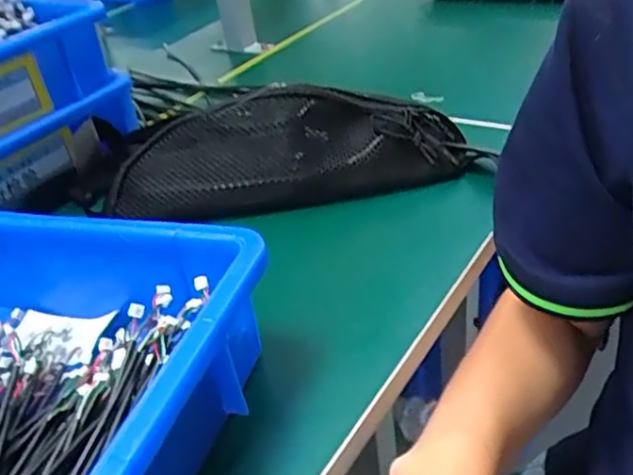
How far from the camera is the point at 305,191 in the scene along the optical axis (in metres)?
0.471

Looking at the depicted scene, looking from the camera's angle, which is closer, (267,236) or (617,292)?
(617,292)

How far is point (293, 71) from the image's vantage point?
2.847ft

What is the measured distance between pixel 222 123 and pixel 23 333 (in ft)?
0.662

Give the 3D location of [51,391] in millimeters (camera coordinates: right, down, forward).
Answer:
(-148, 86, 345)

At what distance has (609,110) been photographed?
259 mm

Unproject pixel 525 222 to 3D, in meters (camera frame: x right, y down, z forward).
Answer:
(0.109, -0.008, 0.322)

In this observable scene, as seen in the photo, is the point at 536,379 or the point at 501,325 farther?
the point at 501,325

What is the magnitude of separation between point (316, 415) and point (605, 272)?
0.536ft

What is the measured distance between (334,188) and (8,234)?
0.228 m

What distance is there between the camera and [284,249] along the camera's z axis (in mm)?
441

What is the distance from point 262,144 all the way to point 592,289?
0.826ft

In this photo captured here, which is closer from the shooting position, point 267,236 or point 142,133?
point 267,236

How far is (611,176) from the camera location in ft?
0.887

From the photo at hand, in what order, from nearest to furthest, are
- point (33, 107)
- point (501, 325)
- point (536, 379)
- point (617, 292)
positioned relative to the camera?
point (617, 292)
point (536, 379)
point (501, 325)
point (33, 107)

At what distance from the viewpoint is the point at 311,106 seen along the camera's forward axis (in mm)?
472

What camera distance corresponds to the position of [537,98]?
30.4cm

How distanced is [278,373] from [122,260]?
0.113 m

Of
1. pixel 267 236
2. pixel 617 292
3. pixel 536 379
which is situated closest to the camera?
pixel 617 292

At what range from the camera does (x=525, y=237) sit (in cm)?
32.4

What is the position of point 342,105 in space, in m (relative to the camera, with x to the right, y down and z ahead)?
(0.020, -0.103, 0.478)

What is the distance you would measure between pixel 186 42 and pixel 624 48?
2.411 ft

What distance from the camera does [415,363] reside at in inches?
13.84
